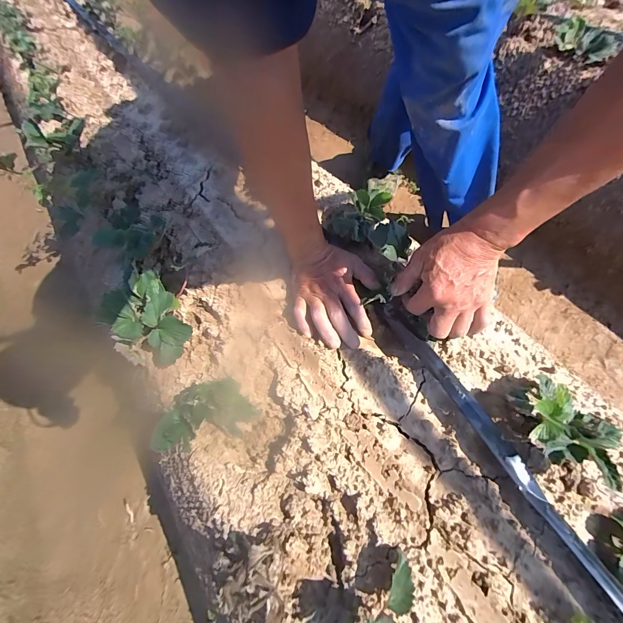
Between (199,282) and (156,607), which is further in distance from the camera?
(156,607)

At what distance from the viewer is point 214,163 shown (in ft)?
2.144

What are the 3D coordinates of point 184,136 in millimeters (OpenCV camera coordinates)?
(-290, -400, 727)

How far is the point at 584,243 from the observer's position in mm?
679

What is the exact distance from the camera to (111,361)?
0.857 meters

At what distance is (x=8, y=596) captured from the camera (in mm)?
521

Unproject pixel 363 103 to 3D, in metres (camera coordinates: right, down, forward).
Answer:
(0.170, -0.675, 1.031)

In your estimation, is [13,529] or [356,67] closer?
[13,529]

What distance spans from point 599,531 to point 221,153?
808 millimetres

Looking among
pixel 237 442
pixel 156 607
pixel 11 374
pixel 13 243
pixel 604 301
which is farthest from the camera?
pixel 13 243

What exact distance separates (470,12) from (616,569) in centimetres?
61.9

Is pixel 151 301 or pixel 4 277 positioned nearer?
pixel 151 301

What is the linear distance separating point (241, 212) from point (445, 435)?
47.6 cm

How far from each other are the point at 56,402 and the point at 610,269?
49.58 inches

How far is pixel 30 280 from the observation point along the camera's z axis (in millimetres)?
937

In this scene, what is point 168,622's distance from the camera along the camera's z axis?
0.545 m

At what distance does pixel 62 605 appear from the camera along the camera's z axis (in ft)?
1.786

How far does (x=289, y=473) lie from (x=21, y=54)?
153.1 cm

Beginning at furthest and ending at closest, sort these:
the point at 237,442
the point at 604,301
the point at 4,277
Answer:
the point at 4,277 → the point at 604,301 → the point at 237,442

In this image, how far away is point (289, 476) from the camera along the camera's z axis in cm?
35.7

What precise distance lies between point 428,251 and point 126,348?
15.52 inches

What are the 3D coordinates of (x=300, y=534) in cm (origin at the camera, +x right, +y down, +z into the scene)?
(-1.2, 23.7, 33.9)

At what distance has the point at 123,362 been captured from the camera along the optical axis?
34.29 inches
